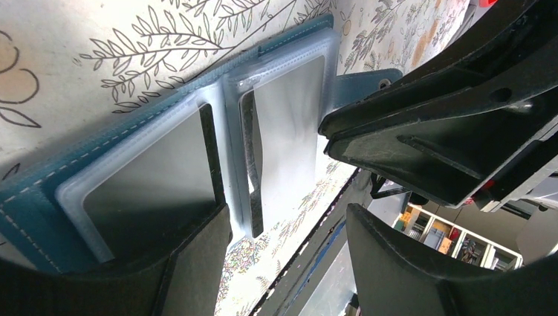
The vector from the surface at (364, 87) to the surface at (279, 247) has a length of 13 centimeters.
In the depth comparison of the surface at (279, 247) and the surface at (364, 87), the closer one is the surface at (364, 87).
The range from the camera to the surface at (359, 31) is 21 centimeters.
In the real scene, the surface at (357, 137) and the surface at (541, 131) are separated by 8 centimeters, point to point.
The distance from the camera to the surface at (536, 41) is 15 centimeters.
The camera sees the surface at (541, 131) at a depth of 14 centimeters.
